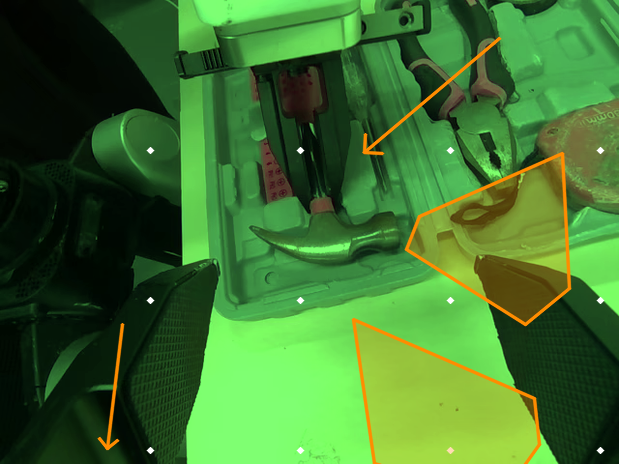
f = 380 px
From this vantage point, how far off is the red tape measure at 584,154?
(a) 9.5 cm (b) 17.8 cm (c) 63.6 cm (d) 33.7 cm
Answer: b
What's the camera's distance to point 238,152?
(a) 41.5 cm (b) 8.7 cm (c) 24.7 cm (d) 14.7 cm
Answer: c
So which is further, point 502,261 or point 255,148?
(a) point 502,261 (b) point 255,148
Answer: b
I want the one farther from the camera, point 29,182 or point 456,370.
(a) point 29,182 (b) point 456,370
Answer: a
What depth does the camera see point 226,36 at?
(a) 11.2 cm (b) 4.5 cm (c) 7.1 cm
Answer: a
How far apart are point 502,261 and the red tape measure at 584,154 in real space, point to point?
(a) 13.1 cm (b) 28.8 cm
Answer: a
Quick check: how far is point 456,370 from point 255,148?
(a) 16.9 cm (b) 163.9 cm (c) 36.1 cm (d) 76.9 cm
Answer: a
